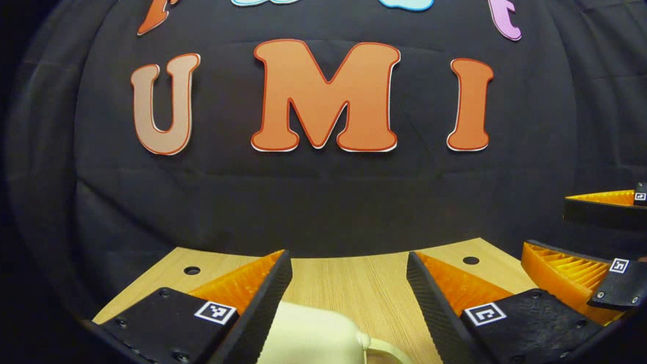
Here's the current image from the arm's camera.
When you look at this photo, can you tell me which of the two, the wooden table located at column 352, row 282 or pixel column 402, row 53, is positioned farther away from the camera that took it? Reply in plain English. That's the wooden table located at column 352, row 282.
What's the camera depth reading for pixel column 400, row 290 (cm)? No need to be exact. Reply in plain English. Estimated at 54 centimeters.
how far away is pixel column 328, row 181 from the wooden table located at column 352, row 282
(Unit: cm) No need to be exact. Reply in plain English. It's about 34 centimeters.
distance from camera to pixel column 483, row 55 (cm)? No need to be exact. Reply in plain English. Its depth is about 52 centimeters.
